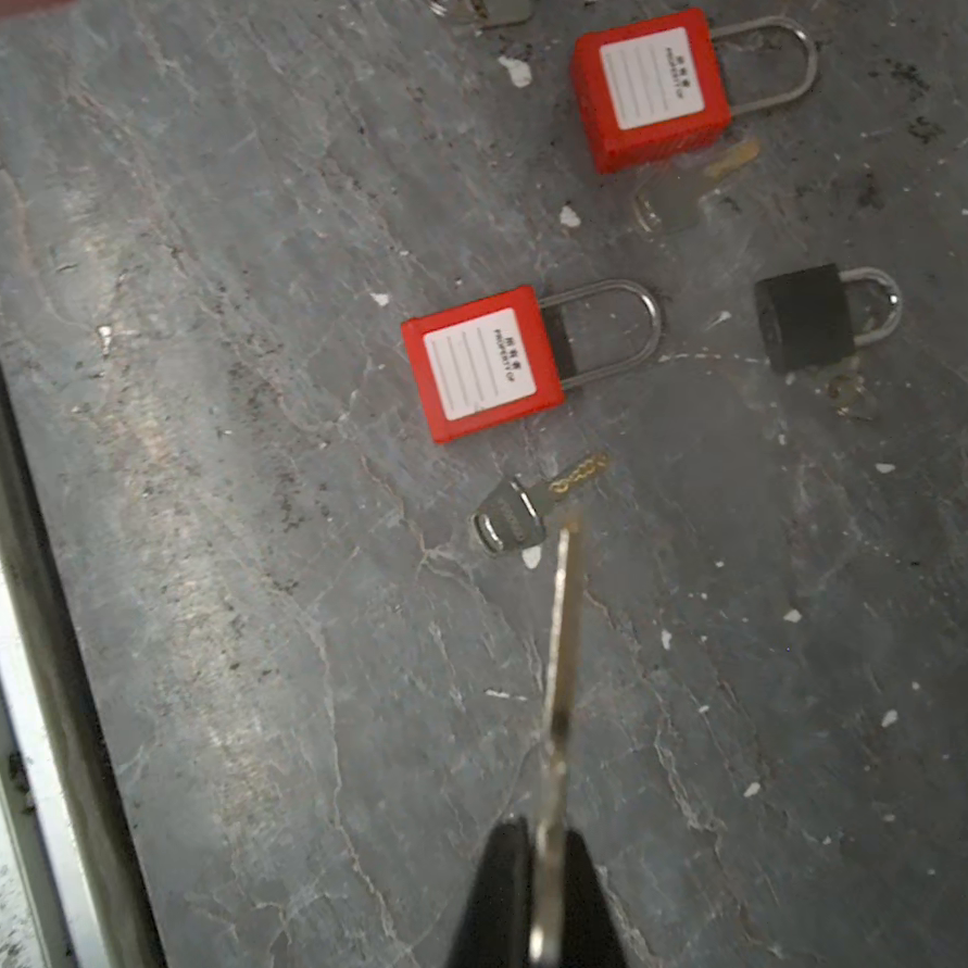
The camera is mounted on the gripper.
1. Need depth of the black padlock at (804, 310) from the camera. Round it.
About 26 centimeters
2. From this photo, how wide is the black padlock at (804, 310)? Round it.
About 3 centimeters
